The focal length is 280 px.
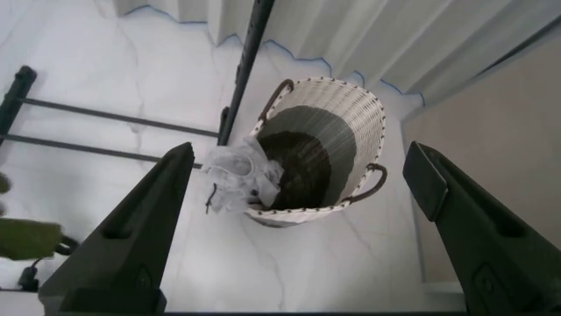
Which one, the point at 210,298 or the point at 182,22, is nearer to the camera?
the point at 210,298

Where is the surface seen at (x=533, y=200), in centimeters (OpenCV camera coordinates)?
(80.6, 13.7, 88.7)

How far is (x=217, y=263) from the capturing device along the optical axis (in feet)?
3.21

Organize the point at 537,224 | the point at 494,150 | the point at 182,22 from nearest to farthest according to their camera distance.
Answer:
the point at 537,224, the point at 494,150, the point at 182,22

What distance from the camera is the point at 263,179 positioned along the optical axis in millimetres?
633

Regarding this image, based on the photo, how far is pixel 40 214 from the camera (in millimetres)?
877

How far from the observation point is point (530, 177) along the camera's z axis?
0.91 m

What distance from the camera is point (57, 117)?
99.7 cm

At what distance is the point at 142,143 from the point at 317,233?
0.76m

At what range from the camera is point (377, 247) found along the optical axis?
46.83 inches

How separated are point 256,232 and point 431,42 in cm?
108.8

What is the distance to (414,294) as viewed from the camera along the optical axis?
115.9 centimetres

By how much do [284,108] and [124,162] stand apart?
609 mm

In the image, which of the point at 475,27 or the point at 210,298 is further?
the point at 475,27

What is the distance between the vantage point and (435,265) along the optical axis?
1.15 metres

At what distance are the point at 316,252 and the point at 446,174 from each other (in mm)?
1017

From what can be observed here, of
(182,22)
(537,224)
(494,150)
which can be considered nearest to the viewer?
(537,224)

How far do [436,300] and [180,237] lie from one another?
1070 millimetres

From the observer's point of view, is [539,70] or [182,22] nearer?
[539,70]

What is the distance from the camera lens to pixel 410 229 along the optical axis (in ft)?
4.17

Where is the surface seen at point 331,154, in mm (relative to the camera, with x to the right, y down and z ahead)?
(199, -13, 1077)

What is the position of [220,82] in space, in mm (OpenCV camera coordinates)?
(-258, -332, 1250)

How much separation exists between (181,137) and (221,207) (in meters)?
0.56
